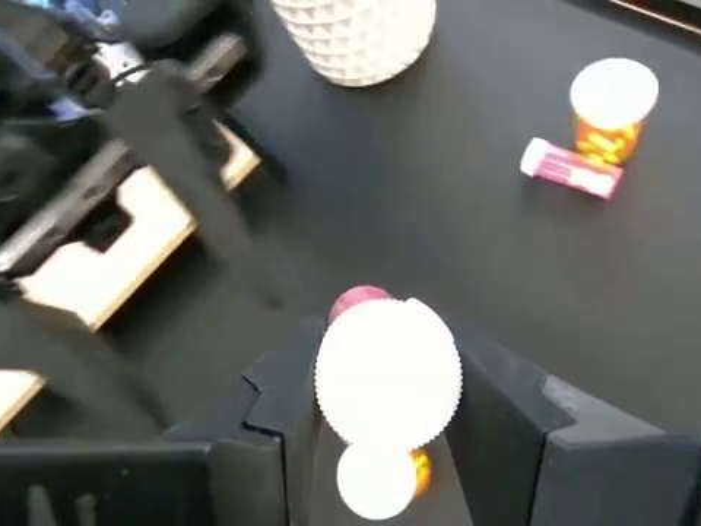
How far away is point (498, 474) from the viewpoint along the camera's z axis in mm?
72

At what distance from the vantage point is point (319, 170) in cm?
44.8

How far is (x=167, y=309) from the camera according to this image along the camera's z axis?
46.7cm

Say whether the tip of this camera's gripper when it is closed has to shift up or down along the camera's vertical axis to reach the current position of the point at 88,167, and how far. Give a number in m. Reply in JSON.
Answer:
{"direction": "up", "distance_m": 0.051}

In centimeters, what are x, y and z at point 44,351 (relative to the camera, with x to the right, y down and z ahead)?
(-9.0, 2.6, 13.7)

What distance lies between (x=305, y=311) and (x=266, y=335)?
0.042 m

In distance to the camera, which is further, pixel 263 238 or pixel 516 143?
pixel 263 238

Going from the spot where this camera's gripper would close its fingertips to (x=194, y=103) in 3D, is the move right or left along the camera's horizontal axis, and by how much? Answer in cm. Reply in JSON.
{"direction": "left", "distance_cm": 6.0}

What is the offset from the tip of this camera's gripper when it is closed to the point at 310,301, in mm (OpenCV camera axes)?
(-43, 15, 298)

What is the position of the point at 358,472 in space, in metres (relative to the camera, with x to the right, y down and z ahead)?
(0.005, 0.125, 0.283)

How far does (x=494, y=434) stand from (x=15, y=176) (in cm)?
15.6

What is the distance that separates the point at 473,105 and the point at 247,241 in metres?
0.321

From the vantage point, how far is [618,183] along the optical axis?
1.117ft

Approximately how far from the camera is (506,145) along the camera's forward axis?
0.383 m

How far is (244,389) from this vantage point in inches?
2.80

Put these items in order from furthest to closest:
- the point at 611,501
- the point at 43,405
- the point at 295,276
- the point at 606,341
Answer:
the point at 43,405, the point at 295,276, the point at 606,341, the point at 611,501

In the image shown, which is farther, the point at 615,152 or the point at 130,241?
the point at 130,241

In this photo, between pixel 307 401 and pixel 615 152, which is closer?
pixel 307 401

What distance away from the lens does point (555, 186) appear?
35.8cm

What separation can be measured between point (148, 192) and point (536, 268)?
1.183 ft

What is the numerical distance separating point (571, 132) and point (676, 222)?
0.100 metres

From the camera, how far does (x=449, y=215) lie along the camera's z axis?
383mm

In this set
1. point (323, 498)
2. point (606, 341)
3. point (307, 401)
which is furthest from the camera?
point (323, 498)

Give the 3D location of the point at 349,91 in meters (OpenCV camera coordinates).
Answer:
(-0.001, -0.167, 0.462)

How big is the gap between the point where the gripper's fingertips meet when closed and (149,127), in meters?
0.097

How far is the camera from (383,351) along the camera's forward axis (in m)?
0.080

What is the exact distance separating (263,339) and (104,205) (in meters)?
0.253
